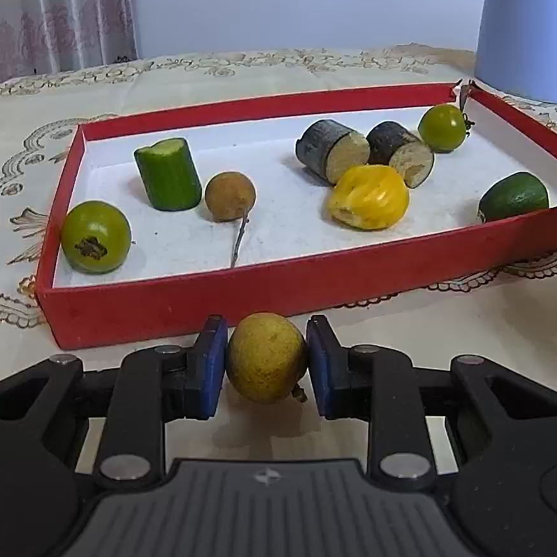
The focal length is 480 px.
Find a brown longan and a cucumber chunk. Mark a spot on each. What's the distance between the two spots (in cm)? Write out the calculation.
Brown longan: pixel (231, 197), depth: about 25.3 cm
Cucumber chunk: pixel (169, 173), depth: about 26.3 cm
Difference in the image plane: about 3.8 cm
Depth difference = 26.3 - 25.3 = 1.0 cm
Total distance = sqrt(difference in the image plane^2 + depth difference^2) = sqrt(3.8^2 + 1.0^2) = 3.9 cm
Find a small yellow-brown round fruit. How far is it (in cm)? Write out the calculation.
Pixel: (266, 356)
Opposite edges: (263, 403), (271, 312)
Apparent size = sqrt((271 - 263)^2 + (403 - 312)^2) = 91 px
Actual size: about 2.7 cm
Depth = focal length * actual size / apparent size = 480 * 2.7 / 91 = 14.2 cm
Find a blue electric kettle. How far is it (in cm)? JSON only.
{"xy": [551, 6], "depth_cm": 42.8}
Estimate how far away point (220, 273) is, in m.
0.176
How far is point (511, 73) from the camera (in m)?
0.483
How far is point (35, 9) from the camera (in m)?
0.995
